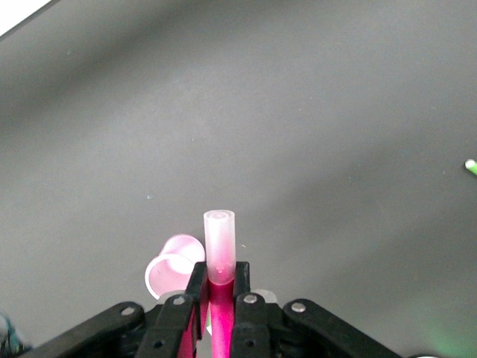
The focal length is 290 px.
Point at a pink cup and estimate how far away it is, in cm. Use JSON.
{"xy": [169, 270], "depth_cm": 53.2}
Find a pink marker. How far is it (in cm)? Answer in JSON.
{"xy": [219, 221], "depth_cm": 14.0}
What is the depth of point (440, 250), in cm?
55.9
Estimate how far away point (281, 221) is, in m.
0.552
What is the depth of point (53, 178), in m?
0.541
